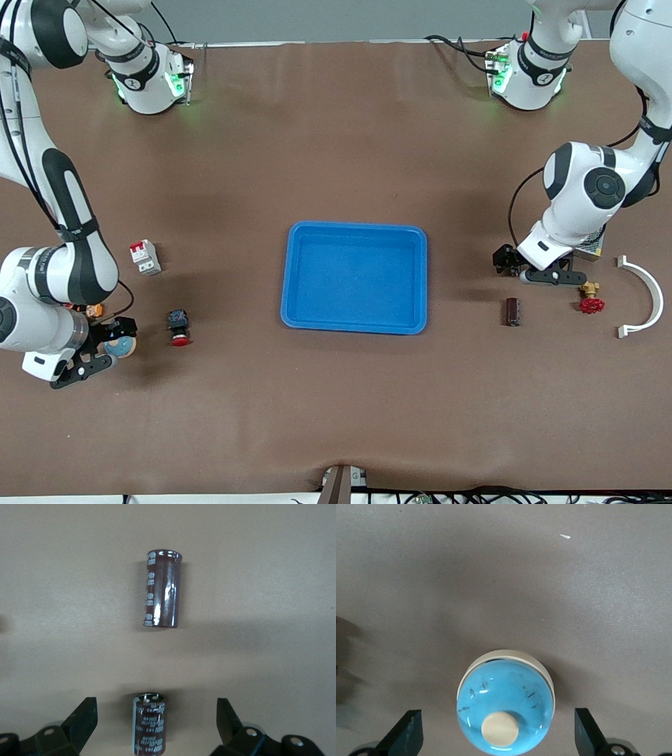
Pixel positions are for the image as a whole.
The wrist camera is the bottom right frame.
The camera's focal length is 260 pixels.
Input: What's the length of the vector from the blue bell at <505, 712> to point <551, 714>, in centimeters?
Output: 3.0 centimeters
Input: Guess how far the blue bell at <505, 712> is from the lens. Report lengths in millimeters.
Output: 143 millimeters
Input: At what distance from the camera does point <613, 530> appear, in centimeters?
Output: 15.2 centimeters
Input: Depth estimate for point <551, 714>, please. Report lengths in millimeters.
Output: 154 millimeters
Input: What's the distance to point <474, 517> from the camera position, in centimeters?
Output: 15.8 centimeters
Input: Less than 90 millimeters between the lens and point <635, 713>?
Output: no
